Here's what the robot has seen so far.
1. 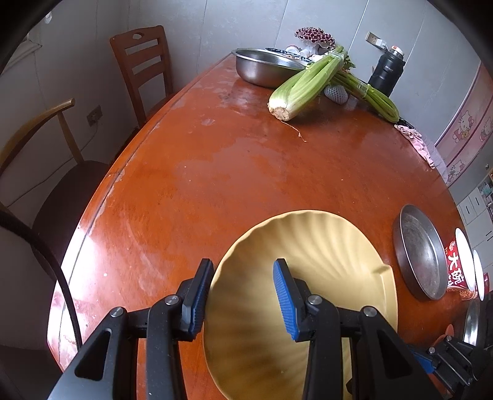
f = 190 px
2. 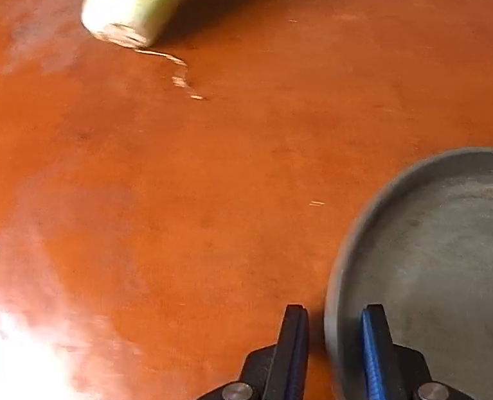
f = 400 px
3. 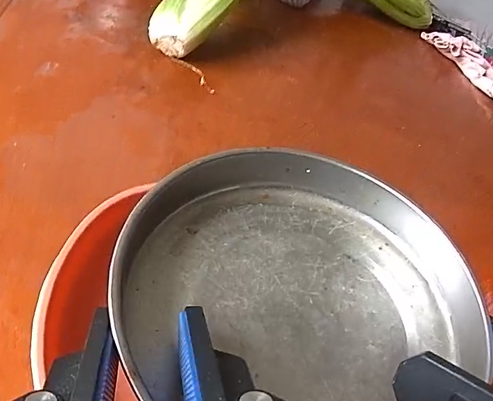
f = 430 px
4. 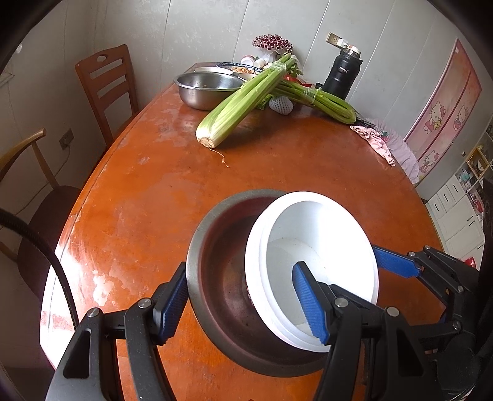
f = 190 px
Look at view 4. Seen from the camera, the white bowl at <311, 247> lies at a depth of 16 centimeters.
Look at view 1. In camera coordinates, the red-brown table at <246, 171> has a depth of 19 centimeters.
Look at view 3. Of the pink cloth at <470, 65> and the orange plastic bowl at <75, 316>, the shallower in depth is the orange plastic bowl.
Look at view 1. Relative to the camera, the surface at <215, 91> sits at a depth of 29 centimeters.
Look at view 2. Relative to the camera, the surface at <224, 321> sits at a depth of 13 centimeters.
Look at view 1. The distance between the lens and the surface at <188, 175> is 17 centimeters.
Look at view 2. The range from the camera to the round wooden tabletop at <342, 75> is 18 centimeters.
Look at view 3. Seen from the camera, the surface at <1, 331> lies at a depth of 17 centimeters.
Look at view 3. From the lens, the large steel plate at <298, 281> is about 16 centimeters away.
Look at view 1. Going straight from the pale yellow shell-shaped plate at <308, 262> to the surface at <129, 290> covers 13 centimeters.
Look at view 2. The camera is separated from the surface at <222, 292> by 14 centimeters.
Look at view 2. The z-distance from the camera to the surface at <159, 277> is 14 centimeters.
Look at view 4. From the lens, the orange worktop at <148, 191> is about 23 centimeters away.
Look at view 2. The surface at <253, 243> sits 14 centimeters from the camera.
